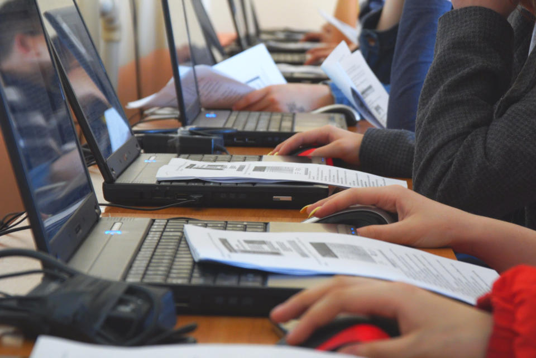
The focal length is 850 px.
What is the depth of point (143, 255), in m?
0.766
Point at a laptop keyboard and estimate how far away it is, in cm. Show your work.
Pixel: (180, 261)
Edge pixels: (136, 255), (266, 274)
Apparent size = √((266 − 136)² + (274 − 255)²) = 131 px
True size ≈ 11.5 cm
Depth = focal length × true size ÷ apparent size = 850 × 11.5 ÷ 131 = 74.6 cm
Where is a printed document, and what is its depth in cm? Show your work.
Pixel: (340, 259)
Edge pixels: (186, 237), (497, 277)
Apparent size = √((497 − 186)² + (277 − 237)²) = 314 px
True size ≈ 28.1 cm
Depth = focal length × true size ÷ apparent size = 850 × 28.1 ÷ 314 = 76.1 cm
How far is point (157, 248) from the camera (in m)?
0.781
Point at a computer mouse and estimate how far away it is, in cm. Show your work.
Pixel: (349, 332)
Edge pixels: (278, 343), (397, 324)
Apparent size = √((397 − 278)² + (343 − 324)²) = 121 px
True size ≈ 9.0 cm
Depth = focal length × true size ÷ apparent size = 850 × 9.0 ÷ 121 = 63.2 cm
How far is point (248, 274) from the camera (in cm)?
72.7
